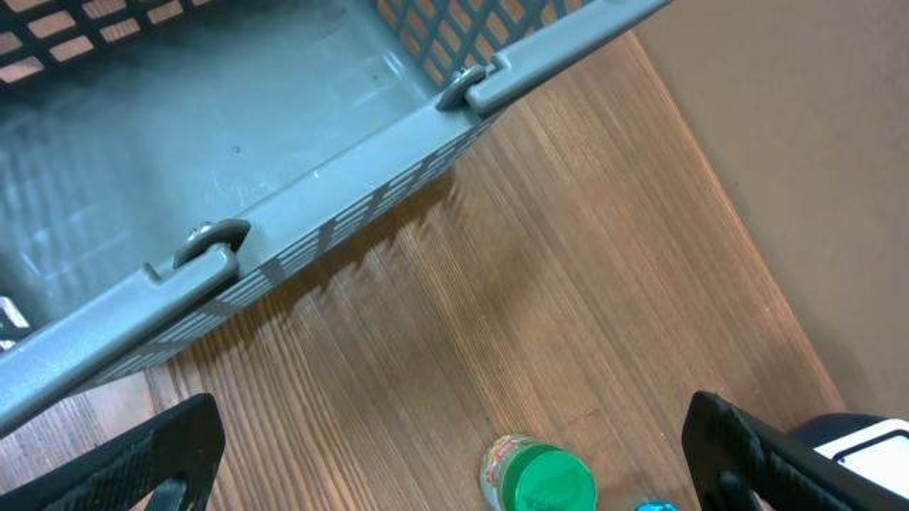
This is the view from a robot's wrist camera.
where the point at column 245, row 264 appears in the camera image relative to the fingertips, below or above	above
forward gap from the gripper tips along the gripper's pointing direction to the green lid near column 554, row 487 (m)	0.15
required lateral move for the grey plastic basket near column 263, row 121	left
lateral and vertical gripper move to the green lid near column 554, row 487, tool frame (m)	right by 0.07, then down by 0.23
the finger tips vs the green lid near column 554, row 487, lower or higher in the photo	higher
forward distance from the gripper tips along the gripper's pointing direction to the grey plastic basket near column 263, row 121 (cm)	33
